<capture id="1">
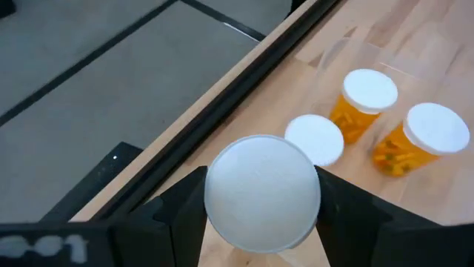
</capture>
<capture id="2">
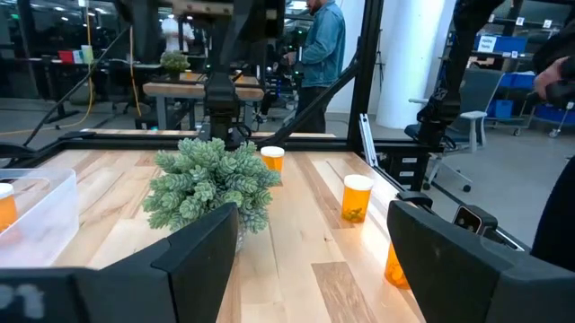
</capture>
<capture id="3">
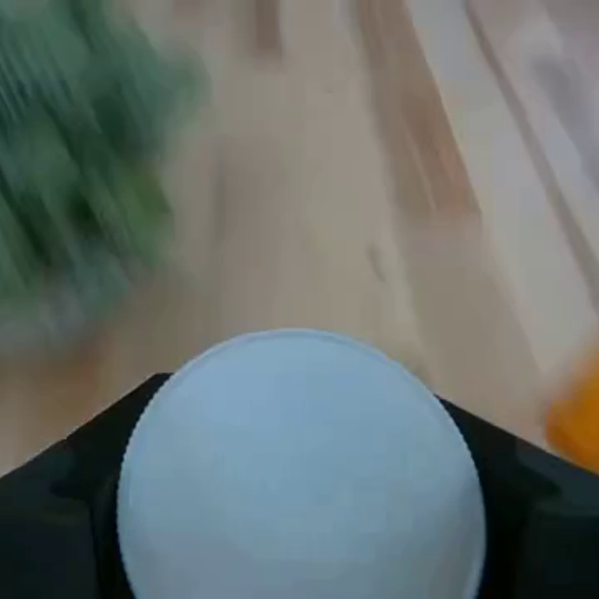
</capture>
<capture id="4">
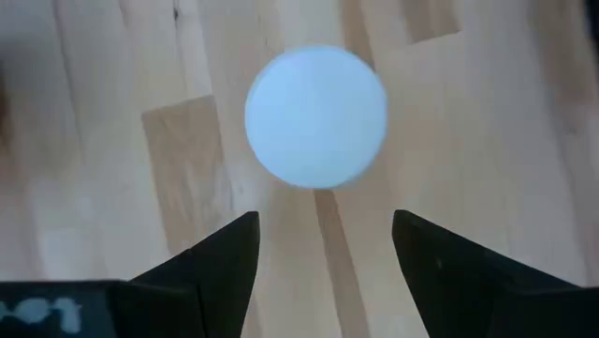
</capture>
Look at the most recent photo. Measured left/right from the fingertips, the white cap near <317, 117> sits 0.5 cm to the left.
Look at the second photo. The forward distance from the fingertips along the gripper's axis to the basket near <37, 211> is 15.9 cm.
